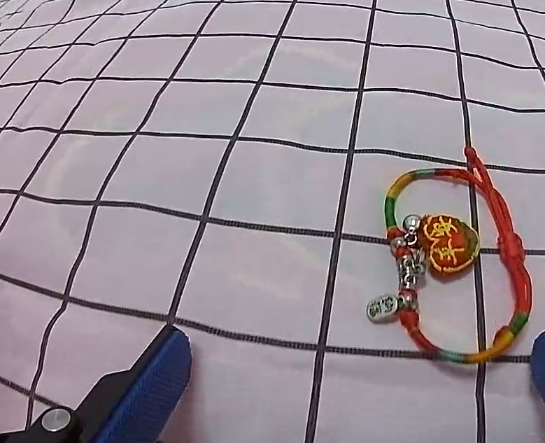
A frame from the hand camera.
- How far from pixel (241, 223) is pixel (453, 298)?
Options: 145 mm | 75 mm | 39 mm
- 75 mm
- Along the viewing direction, how far away is pixel (207, 139)?
Options: 78 mm | 117 mm | 53 mm | 174 mm
- 174 mm
- Estimate the camera's range to pixel (543, 168).
Options: 81 mm | 144 mm
- 144 mm
